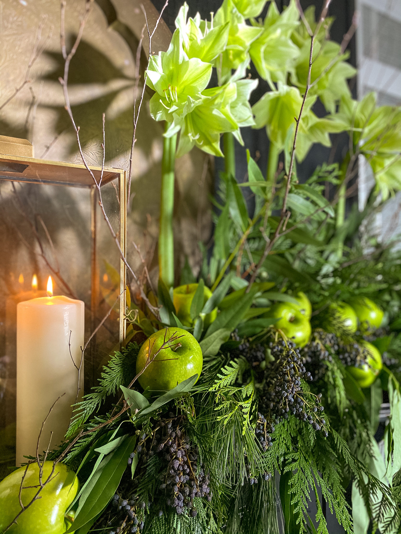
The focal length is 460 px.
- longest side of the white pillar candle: 19 centimeters
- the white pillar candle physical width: 8 centimeters
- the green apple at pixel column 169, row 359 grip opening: 8 centimeters
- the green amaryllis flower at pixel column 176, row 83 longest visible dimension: 12 centimeters
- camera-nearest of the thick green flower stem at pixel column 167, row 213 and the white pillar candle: The white pillar candle
